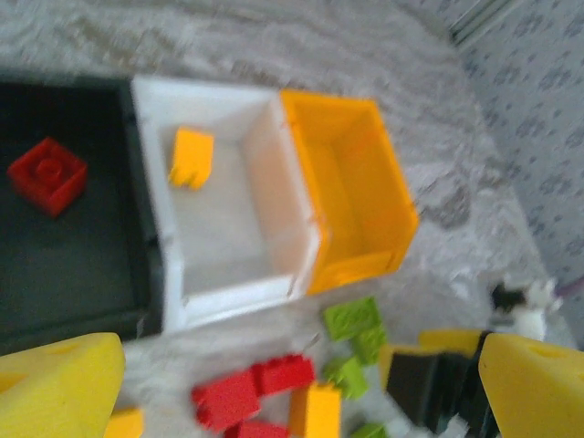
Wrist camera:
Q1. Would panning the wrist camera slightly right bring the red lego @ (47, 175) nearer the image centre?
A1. no

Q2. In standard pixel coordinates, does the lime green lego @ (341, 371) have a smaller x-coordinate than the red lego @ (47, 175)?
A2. no

